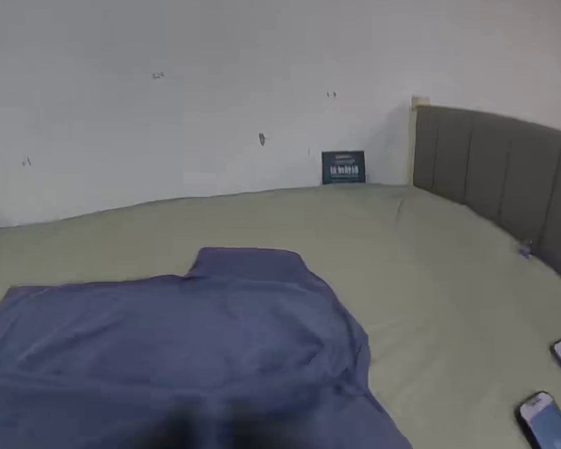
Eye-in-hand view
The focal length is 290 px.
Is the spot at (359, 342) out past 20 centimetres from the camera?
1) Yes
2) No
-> 1
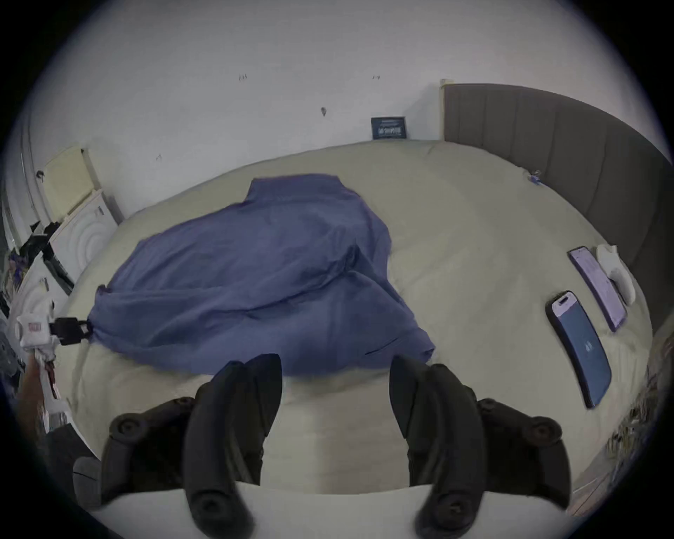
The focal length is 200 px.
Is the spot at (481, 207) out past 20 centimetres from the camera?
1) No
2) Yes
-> 2
